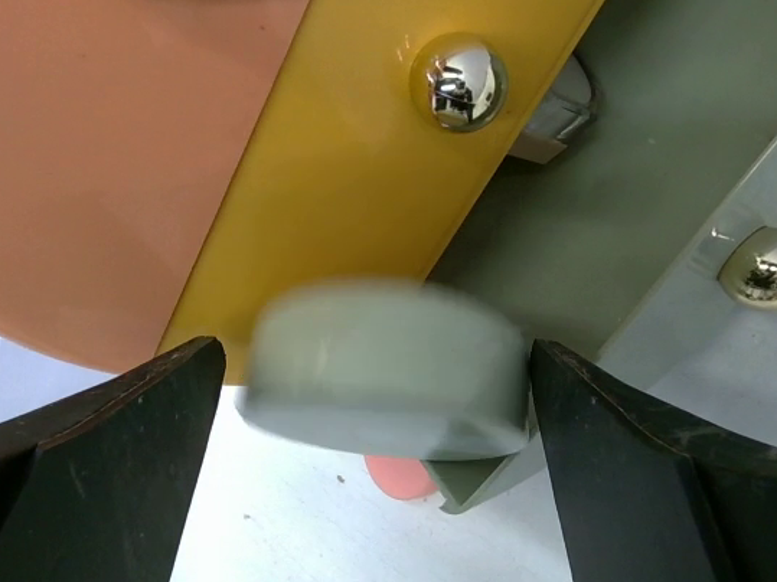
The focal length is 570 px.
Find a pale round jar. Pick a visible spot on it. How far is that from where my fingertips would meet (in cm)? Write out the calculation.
Where the fingertips would meet: at (373, 351), depth ≈ 14.9 cm
Pale round jar: at (384, 369), depth ≈ 12.6 cm
Forward = object depth - fingertip depth = 12.6 - 14.9 = -2.3 cm
Right of the fingertips ≈ 0.3 cm
Down from the fingertips ≈ 0.1 cm
Distance = sqrt(forward^2 + right^2 + down^2) = sqrt((-2.3)^2 + 0.3^2 + 0.1^2) = 2.3 cm
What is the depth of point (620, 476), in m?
0.09
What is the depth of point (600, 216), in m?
0.21
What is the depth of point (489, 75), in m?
0.13
